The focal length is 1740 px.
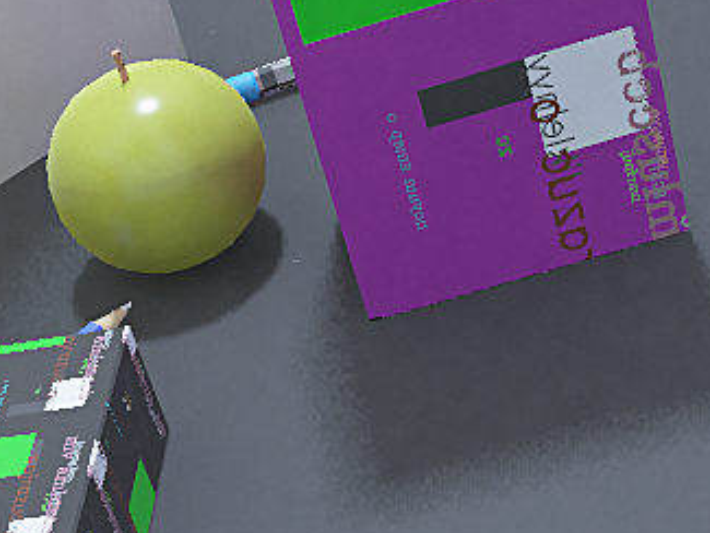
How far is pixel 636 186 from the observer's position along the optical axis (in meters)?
0.487

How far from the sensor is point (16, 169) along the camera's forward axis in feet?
2.045

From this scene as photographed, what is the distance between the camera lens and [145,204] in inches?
19.92

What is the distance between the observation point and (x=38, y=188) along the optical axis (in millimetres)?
610

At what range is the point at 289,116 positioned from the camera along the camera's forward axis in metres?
0.608

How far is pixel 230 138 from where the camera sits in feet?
1.689
